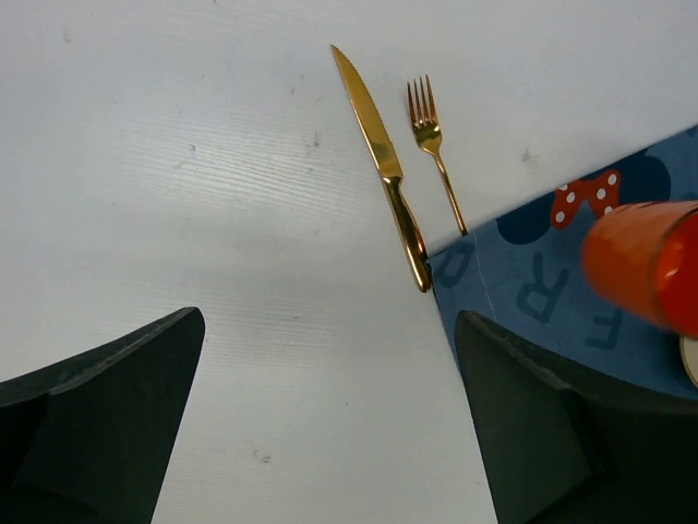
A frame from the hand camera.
Can you tell how far point x=164, y=415 is from the camera?
A. 7.6 centimeters
B. 11.8 centimeters
C. 4.9 centimeters
D. 3.2 centimeters
B.
Can you tell how far the knife at x=381, y=164 is from the camera?
A. 16.7 centimeters
B. 35.3 centimeters
C. 7.9 centimeters
B.
Can you tell how far point x=139, y=207 is from the camera?
A. 54.9 centimeters
B. 32.3 centimeters
C. 93.2 centimeters
B.
Can you tell how far point x=358, y=178 is from the camera?
A. 35.2 centimeters
B. 95.0 centimeters
C. 57.8 centimeters
A.
Can you tell how far point x=289, y=284 is from the camera?
A. 52.6 centimeters
B. 35.4 centimeters
C. 78.2 centimeters
D. 23.8 centimeters
B.
Can you tell how far point x=171, y=37 is from the camera?
A. 19.7 centimeters
B. 48.9 centimeters
C. 31.1 centimeters
C.
